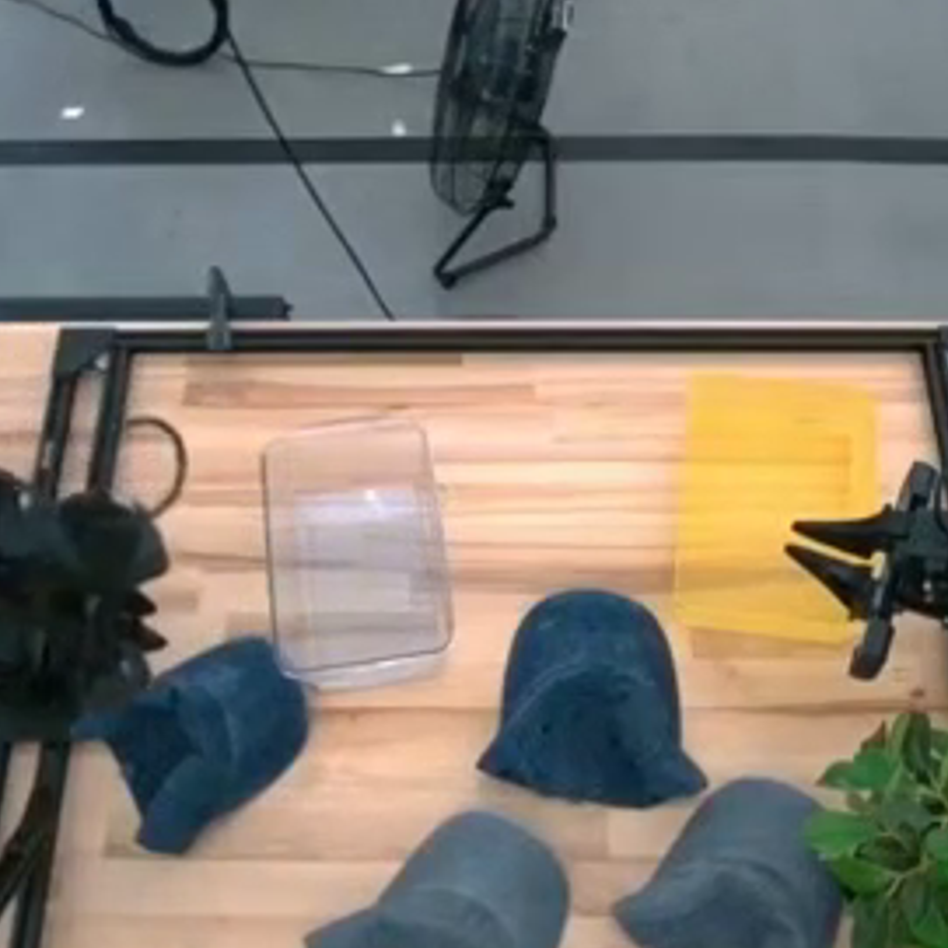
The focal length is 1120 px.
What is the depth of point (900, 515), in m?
0.90
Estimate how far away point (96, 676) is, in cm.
80.6
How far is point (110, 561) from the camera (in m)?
0.74
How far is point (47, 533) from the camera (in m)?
0.70
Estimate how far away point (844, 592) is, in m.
0.91
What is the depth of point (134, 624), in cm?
85.1
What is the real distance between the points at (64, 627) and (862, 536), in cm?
62.7
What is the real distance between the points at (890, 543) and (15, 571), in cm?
65.8
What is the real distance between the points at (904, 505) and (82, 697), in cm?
66.2
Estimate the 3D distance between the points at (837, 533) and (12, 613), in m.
0.64
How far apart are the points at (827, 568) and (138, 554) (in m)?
0.53
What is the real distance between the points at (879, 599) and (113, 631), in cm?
59.4
